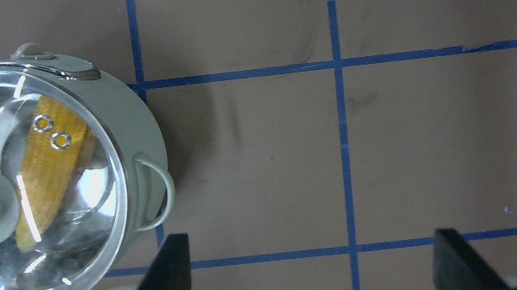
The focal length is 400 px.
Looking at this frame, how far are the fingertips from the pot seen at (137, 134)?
The pot seen at (137, 134) is located 29.8cm from the end effector's fingertips.

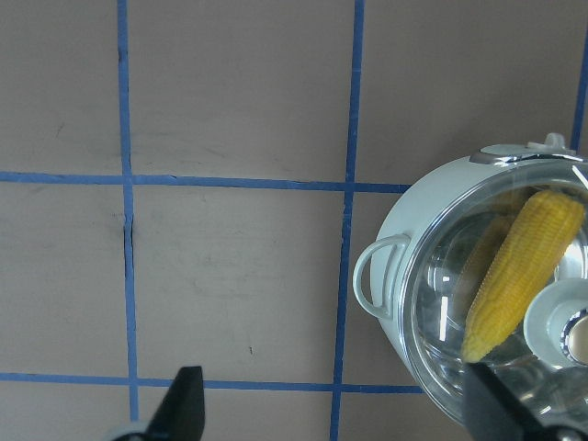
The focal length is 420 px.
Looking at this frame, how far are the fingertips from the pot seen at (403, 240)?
The pot seen at (403, 240) is located 20.7cm from the end effector's fingertips.

